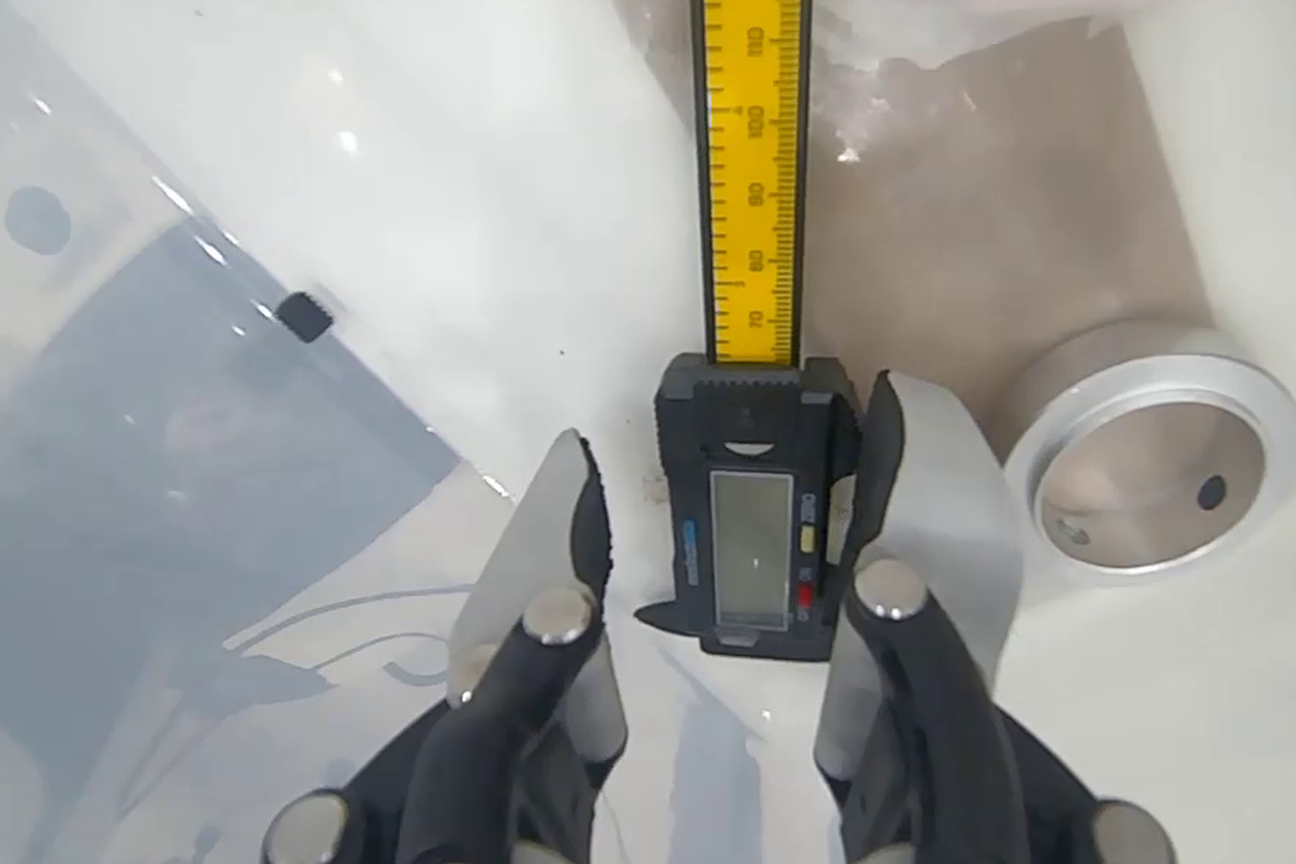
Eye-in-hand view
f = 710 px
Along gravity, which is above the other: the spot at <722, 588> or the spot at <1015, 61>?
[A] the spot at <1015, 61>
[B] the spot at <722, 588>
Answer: [B]
